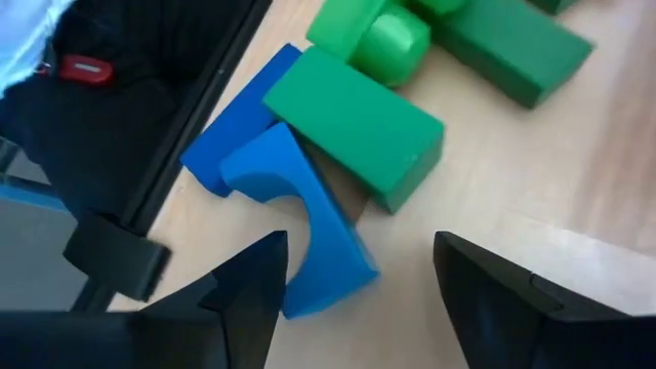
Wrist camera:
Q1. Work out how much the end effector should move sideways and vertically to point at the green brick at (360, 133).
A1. left: 0.0 inches, up: 1.3 inches

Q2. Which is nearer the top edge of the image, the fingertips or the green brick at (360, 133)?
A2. the green brick at (360, 133)

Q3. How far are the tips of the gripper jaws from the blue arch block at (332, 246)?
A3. roughly 0.5 inches

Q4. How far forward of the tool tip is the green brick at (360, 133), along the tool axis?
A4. roughly 0.3 inches

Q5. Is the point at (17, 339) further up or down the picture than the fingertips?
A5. down

